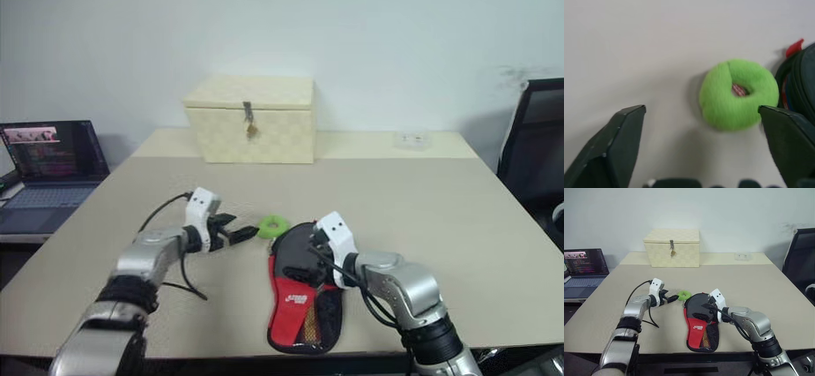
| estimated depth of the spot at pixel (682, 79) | 17 centimeters |
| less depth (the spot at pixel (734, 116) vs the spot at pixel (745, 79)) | the spot at pixel (734, 116) |
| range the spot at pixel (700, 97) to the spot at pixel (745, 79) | 4 centimeters |
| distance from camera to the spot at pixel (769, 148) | 9 centimeters |
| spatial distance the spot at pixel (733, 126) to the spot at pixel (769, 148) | 4 centimeters |
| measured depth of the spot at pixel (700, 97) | 14 centimeters |
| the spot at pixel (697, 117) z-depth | 14 centimeters |
